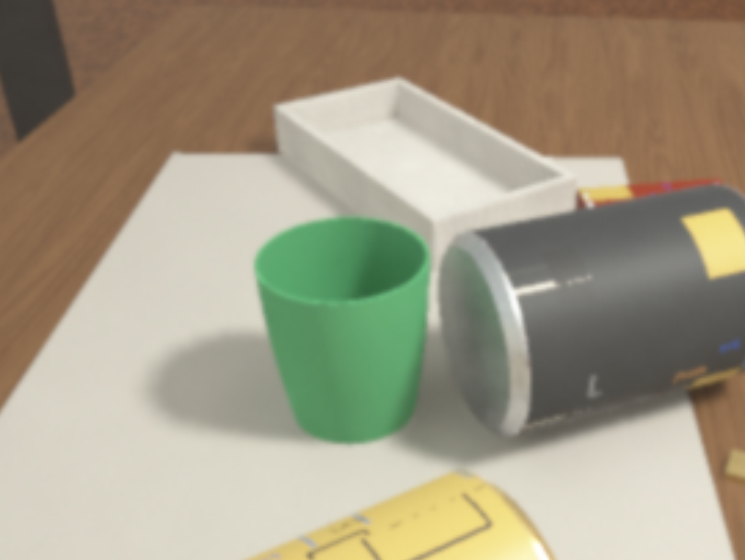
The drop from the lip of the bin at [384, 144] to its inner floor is 23 mm.
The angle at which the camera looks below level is 31°.
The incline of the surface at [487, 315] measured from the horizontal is 89°.
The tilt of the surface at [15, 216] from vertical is 90°.
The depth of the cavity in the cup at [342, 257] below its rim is 62 mm.
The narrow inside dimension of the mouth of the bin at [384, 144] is 76 mm.
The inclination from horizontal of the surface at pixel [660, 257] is 34°.
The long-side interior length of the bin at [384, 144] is 161 mm.
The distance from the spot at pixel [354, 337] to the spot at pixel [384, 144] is 271 mm.
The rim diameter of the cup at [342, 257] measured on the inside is 57 mm.
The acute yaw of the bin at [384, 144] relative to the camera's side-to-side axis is 60°.
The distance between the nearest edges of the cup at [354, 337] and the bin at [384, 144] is 74 mm.
